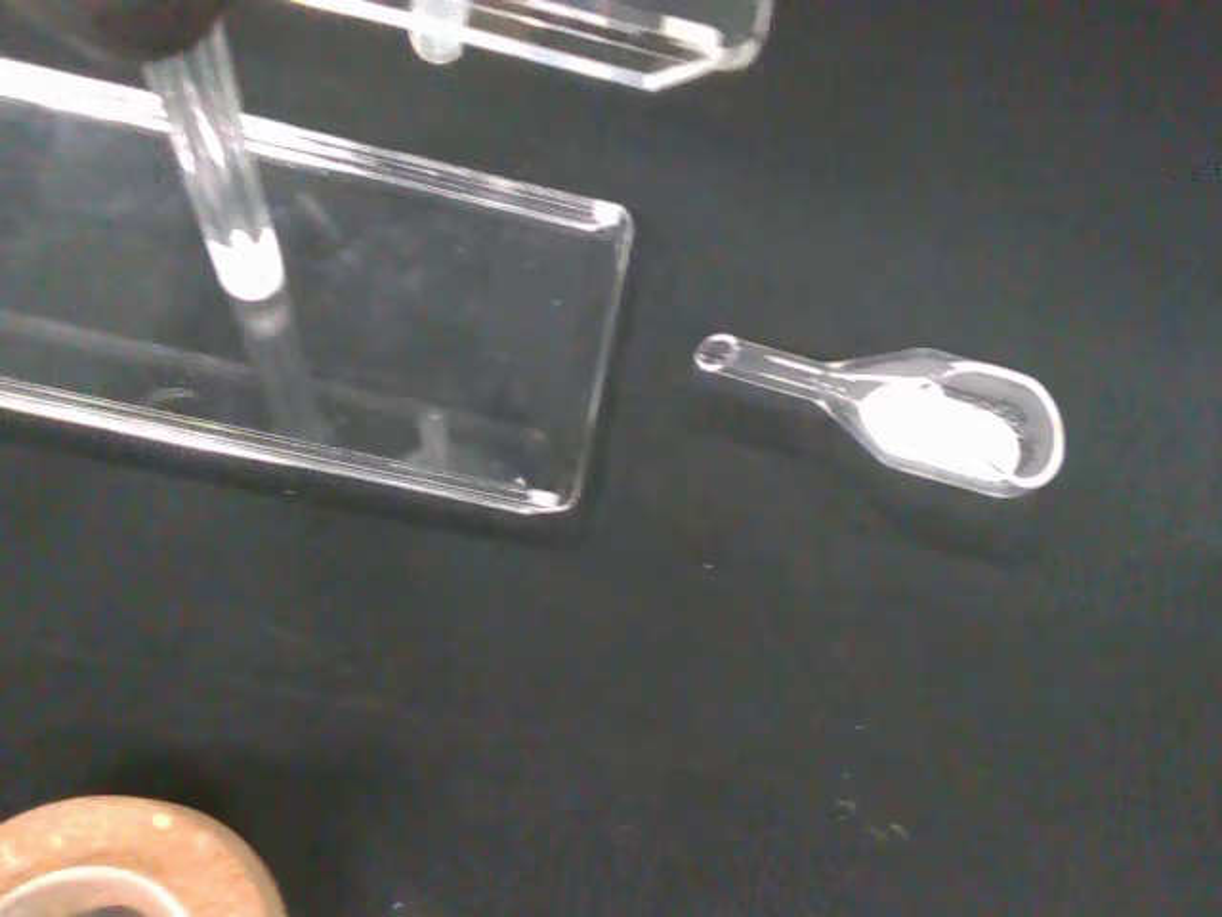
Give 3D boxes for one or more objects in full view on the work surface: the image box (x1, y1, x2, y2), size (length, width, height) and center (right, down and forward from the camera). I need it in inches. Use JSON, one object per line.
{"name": "clear glass weighing funnel", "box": [695, 334, 1065, 499], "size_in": [4.1, 1.2, 0.9], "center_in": [3.0, -0.6, 13.0]}

